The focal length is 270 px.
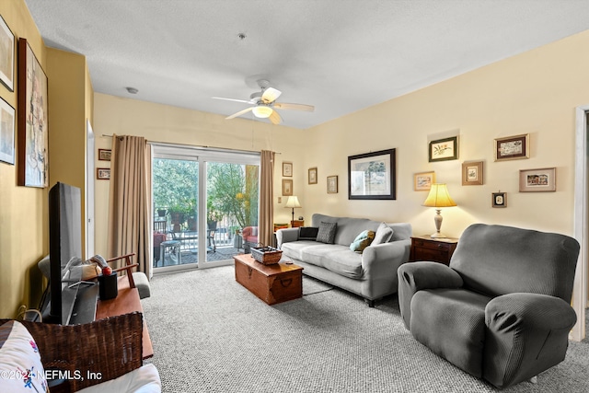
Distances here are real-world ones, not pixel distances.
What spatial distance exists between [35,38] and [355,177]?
13.5 feet

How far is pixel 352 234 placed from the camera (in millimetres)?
4168

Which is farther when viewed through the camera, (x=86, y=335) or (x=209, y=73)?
(x=209, y=73)

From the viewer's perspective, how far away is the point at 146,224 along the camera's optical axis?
4070mm

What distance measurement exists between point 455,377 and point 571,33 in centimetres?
302

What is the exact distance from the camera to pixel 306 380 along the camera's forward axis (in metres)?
1.82

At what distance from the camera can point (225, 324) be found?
2621mm

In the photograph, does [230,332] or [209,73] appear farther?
[209,73]

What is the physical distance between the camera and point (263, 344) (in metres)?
2.26

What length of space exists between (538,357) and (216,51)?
345 centimetres

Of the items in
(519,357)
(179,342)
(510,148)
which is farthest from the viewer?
(510,148)

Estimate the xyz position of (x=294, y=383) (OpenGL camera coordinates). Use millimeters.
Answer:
(-3, -1221, -1790)

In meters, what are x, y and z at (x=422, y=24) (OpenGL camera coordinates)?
(1.07, 1.43, -2.27)

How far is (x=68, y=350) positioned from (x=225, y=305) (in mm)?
2055

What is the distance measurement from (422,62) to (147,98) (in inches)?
146

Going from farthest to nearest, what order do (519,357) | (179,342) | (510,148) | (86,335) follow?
(510,148) > (179,342) > (519,357) > (86,335)

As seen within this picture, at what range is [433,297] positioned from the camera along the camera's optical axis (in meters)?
2.06

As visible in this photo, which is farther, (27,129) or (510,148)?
(510,148)

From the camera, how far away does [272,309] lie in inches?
116

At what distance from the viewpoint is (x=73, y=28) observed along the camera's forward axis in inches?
91.7

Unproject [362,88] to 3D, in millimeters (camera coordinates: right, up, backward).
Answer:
(902, 1436, -3652)

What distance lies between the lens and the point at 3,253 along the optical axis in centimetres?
161

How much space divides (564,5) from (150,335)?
4219mm
